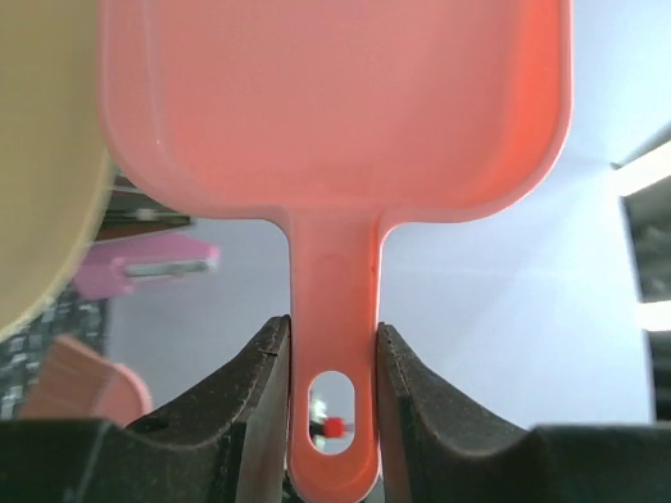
I want to know how far the surface at column 330, row 8 is from the surface at column 44, row 213. Report lengths in centimeters. Round it. Answer in JSON.
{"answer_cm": 14}
I want to know how far the surface at column 276, row 250 is from the dustpan seen at column 336, row 73. Report lengths in centimeters. Round it. Answer in JSON.
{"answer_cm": 79}
I want to know how far the surface at column 421, row 10 is from the surface at column 130, row 272. Report lengths in centimeters. Round it. Answer in JSON.
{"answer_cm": 69}
I want to know how far the surface at column 585, row 372 is from the surface at column 456, row 207. Report lengths in centimeters. Round it. Answer in JSON.
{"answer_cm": 84}
How far away does the surface at column 330, row 8 sit from the point where this was shot? Report lengths in centimeters. Round it. Answer in JSON.
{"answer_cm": 16}
checking depth order, the surface at column 456, row 207 or the surface at column 130, row 272 nearer the camera? Answer in JSON.
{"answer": "surface at column 456, row 207"}
From the viewpoint of this shot, is the dustpan seen at column 336, row 73 under 8 cm away? Answer in JSON.
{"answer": false}
